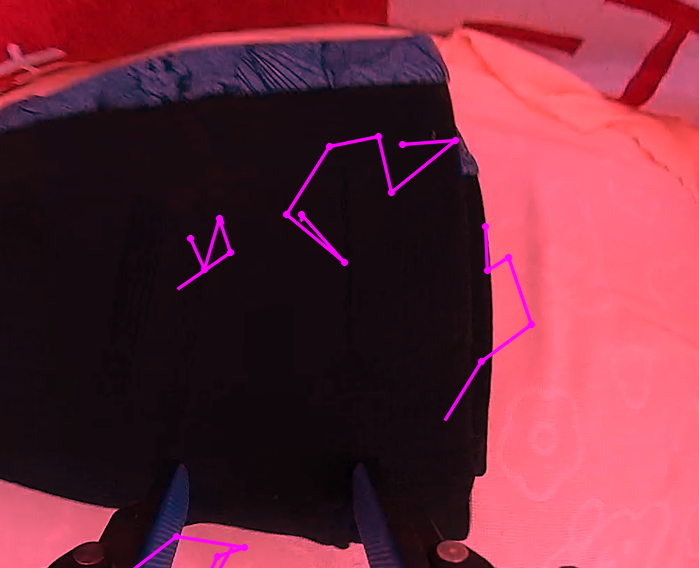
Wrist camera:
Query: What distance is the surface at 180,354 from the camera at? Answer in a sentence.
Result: The surface at 180,354 sits about 12.2 centimeters away.
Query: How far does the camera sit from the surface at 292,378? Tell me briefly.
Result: 11.8 centimeters, roughly.
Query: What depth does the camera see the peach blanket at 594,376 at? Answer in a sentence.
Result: It's roughly 17.0 centimeters from the lens.
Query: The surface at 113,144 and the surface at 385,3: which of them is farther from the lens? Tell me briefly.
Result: The surface at 385,3, I'd say.
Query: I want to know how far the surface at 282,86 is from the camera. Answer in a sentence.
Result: The surface at 282,86 sits about 14.4 centimeters away.
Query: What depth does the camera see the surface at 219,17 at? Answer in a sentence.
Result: The depth is 20.1 centimeters.
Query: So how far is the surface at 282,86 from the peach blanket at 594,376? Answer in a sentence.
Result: It's about 17.3 centimeters.
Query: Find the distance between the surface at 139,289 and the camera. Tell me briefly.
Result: Maybe 12.8 centimeters.
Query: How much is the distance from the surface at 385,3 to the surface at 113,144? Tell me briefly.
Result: 15.0 centimeters
